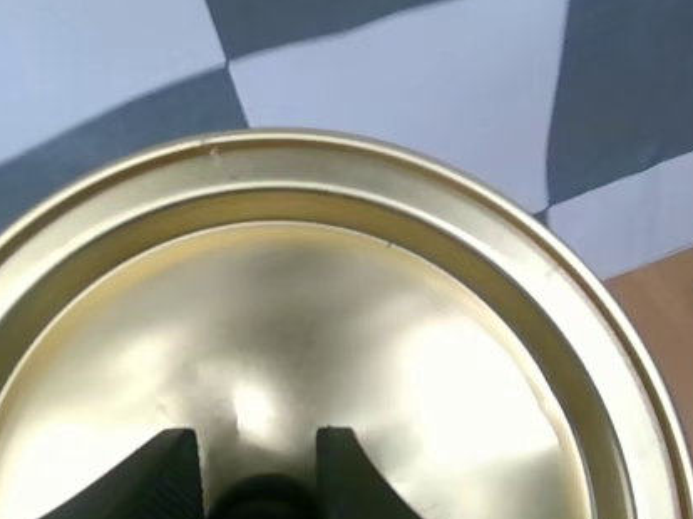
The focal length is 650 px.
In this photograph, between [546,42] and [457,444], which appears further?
[546,42]

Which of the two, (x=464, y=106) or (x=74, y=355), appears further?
(x=464, y=106)

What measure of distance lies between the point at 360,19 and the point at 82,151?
144 millimetres

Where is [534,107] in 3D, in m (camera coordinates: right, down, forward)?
(0.105, -0.084, 0.369)

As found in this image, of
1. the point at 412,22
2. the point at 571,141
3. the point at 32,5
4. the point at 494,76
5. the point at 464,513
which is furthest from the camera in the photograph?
the point at 571,141

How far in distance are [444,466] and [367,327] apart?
0.118 ft

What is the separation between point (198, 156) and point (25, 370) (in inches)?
2.54

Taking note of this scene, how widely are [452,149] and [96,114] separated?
190 millimetres

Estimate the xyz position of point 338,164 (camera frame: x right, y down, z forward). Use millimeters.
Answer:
(-2, -22, 154)

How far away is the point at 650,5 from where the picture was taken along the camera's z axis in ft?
1.118

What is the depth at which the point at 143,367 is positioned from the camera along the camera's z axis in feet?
0.490

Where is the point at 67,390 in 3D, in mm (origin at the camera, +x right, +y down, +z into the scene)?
(-65, 31, 148)

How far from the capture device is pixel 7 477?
0.470 ft

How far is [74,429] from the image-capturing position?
146 millimetres

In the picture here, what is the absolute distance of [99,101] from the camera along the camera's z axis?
29.4cm

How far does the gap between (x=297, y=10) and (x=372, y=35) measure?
39mm

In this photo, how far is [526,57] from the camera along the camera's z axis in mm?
343

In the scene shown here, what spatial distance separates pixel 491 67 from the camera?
13.45 inches

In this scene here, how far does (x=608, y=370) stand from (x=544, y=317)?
18 millimetres

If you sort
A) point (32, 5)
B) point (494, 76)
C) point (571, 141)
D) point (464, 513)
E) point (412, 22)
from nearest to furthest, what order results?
1. point (464, 513)
2. point (32, 5)
3. point (412, 22)
4. point (494, 76)
5. point (571, 141)

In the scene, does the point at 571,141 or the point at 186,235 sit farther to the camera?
the point at 571,141

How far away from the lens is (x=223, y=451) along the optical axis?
14.5 centimetres

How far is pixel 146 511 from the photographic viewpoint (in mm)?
93
